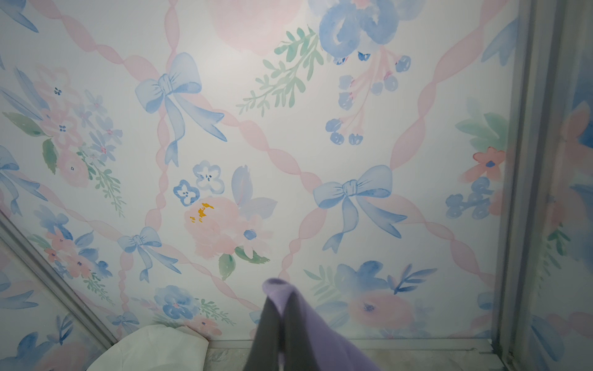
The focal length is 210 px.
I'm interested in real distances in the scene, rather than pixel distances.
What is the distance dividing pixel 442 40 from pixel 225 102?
0.334 meters

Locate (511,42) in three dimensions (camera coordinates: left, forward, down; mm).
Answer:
(-296, 266, -171)

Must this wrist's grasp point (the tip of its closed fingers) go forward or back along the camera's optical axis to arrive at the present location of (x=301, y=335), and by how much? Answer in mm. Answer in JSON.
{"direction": "back", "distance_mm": 27}

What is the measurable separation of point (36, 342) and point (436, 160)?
3.762ft

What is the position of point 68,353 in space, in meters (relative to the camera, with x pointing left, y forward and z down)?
(0.703, 0.688, 0.525)

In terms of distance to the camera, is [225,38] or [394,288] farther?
[394,288]

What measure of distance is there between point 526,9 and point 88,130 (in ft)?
2.432

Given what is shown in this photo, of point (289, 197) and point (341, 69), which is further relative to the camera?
point (289, 197)

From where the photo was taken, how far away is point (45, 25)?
378 mm

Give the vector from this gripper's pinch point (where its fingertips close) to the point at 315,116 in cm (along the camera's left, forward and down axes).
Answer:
(-6.1, 25.7, -15.9)

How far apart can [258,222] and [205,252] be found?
0.174 meters

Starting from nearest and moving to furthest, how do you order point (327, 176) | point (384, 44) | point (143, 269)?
point (384, 44)
point (327, 176)
point (143, 269)

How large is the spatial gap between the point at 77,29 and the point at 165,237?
1.402ft

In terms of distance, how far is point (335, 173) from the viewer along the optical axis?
384 mm

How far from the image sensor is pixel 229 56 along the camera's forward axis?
1.117ft

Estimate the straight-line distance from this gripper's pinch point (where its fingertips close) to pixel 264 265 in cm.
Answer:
43.9

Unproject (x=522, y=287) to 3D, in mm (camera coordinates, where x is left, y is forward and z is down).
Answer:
(-428, 366, 167)

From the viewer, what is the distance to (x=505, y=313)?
402 mm

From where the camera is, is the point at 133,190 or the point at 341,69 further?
the point at 133,190

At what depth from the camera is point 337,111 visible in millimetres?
341

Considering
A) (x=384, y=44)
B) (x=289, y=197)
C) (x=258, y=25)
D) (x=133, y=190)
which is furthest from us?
(x=133, y=190)

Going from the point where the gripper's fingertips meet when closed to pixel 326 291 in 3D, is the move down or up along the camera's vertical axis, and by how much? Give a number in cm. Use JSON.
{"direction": "down", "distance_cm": 19.1}

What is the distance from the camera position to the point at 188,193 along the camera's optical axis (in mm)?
467

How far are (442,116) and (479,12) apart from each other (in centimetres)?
11.8

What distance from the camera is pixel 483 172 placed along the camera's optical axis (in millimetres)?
333

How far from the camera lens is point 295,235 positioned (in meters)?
0.457

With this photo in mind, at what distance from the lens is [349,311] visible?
514 mm
